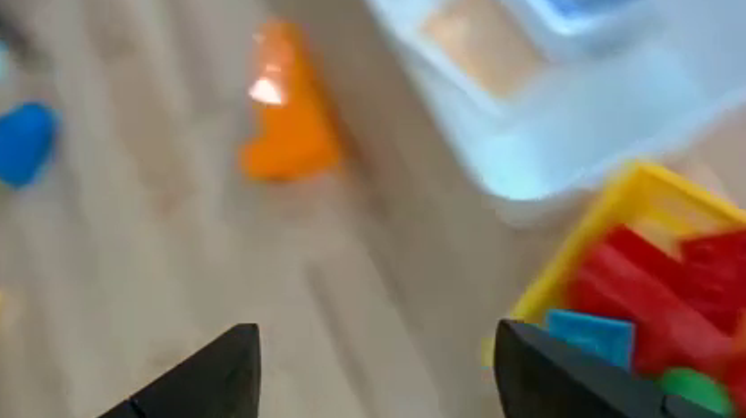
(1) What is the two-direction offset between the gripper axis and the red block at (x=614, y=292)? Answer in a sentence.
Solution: You'd move 106 millimeters right and 44 millimeters down.
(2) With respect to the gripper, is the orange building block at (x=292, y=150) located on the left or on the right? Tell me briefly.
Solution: Hmm, left.
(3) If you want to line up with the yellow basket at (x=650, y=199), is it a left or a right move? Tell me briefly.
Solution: Right, judging by the image.
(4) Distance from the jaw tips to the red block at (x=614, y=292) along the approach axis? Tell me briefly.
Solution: Roughly 127 millimeters.
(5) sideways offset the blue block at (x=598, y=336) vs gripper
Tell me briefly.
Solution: Looks like 98 millimeters right.
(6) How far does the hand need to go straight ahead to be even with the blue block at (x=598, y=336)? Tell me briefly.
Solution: About 118 millimeters.
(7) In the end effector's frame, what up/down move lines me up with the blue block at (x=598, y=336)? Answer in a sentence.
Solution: Move 60 millimeters down.
